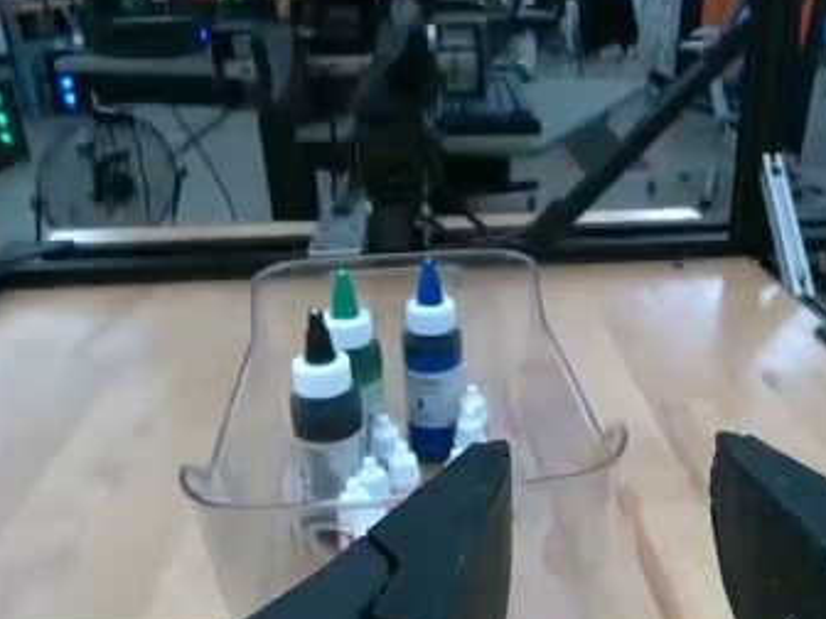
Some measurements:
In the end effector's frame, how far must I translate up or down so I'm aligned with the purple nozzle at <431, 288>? Down: 7.5 cm.
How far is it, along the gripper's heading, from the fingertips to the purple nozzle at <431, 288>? 30.6 cm.
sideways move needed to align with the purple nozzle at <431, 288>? Left: 6.5 cm.
